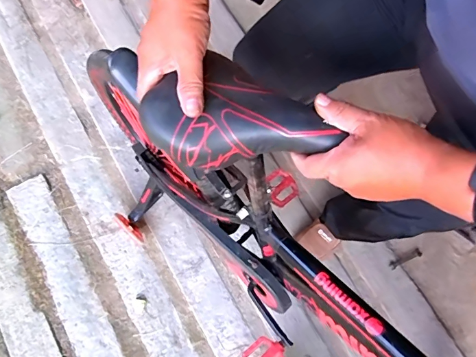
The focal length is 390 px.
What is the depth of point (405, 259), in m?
1.117
